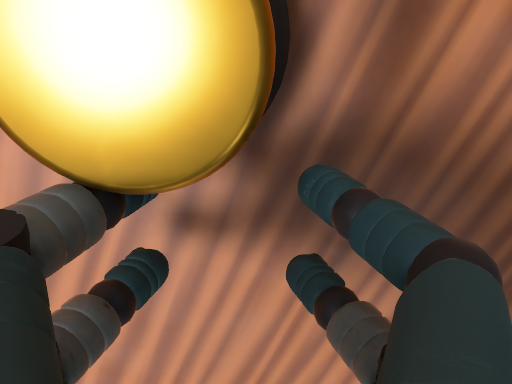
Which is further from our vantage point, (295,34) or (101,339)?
(295,34)

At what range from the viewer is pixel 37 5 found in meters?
0.070

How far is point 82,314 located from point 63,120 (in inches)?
2.14

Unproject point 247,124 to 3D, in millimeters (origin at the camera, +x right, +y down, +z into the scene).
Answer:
(-2, -16, 82)

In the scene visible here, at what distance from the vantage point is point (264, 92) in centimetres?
8.0

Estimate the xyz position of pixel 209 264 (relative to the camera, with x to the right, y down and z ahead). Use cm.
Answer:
(-2.3, 3.6, 17.8)

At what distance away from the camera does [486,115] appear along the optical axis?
0.150m

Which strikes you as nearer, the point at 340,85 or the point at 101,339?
the point at 101,339

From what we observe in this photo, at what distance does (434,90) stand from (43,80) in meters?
0.137

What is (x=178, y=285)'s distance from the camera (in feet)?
0.601

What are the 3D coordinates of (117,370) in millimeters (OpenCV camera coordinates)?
(-82, 106, 210)

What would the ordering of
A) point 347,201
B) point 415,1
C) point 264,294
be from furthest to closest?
point 264,294, point 415,1, point 347,201

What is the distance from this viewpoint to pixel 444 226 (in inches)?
6.85

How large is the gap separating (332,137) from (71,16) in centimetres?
10.7

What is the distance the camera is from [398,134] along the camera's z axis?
152 millimetres

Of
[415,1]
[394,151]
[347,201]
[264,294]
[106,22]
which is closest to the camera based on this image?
[106,22]

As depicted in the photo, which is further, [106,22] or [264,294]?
[264,294]

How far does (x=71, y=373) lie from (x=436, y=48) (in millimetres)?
162

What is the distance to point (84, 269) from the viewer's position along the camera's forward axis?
176 millimetres

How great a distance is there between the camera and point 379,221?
8.9cm

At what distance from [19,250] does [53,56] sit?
0.131 ft

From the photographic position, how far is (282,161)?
0.155m

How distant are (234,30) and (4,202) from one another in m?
0.142
